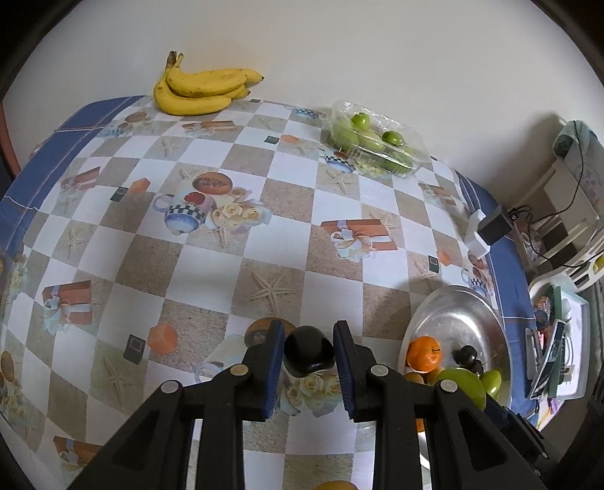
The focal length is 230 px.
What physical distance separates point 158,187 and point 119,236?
0.083m

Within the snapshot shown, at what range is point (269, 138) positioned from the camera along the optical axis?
33.7cm

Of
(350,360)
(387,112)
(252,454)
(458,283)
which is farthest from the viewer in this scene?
(387,112)

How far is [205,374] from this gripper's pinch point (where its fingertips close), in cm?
11.6

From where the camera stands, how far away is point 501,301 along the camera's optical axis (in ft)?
1.052

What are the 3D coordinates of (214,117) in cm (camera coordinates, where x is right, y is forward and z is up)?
(-16.8, 34.1, 27.4)

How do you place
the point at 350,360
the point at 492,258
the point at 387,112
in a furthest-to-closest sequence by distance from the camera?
the point at 387,112 > the point at 492,258 > the point at 350,360

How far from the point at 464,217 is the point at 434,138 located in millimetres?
208

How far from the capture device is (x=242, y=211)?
10.18 inches

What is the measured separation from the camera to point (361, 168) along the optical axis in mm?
357

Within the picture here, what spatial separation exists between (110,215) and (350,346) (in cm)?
30.5

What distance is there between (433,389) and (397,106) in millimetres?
528

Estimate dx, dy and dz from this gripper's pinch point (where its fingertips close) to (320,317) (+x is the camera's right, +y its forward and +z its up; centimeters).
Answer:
(1.5, 9.7, -1.7)

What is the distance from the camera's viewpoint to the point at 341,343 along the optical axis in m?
0.103

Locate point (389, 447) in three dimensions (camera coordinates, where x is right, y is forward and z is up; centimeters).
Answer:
(2.2, 4.5, -4.9)

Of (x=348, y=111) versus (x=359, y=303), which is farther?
(x=348, y=111)

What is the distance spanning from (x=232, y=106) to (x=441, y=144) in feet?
1.590

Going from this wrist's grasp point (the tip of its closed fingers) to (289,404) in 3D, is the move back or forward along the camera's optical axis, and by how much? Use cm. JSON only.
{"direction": "forward", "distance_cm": 5.1}

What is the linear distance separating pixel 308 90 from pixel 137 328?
0.508m

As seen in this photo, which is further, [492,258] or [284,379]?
[492,258]

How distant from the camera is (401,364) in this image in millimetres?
190

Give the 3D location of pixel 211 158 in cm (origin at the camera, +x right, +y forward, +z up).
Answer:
(-13.4, 28.7, 15.3)

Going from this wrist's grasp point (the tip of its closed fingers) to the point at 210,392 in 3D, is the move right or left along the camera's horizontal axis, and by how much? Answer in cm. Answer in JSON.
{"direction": "left", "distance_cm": 3.2}

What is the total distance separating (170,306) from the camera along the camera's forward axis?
192 mm

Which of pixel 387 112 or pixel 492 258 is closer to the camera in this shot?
pixel 492 258

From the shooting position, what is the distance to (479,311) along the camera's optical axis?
26.3cm

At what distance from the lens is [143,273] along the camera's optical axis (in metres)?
0.197
